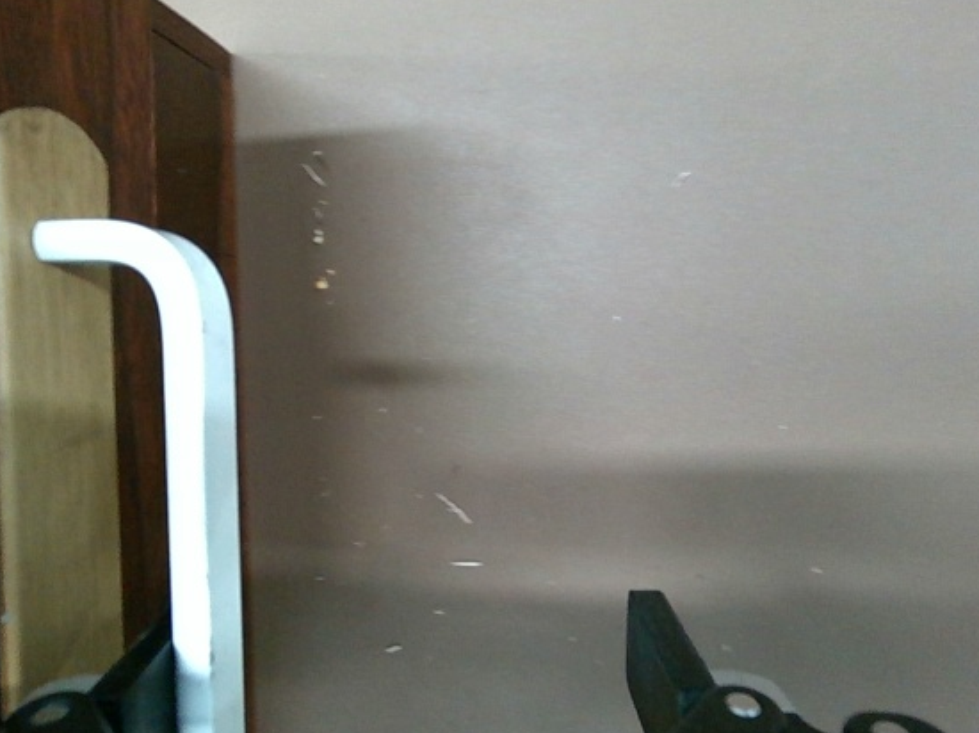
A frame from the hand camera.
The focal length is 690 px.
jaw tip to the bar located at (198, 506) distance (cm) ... 7.0
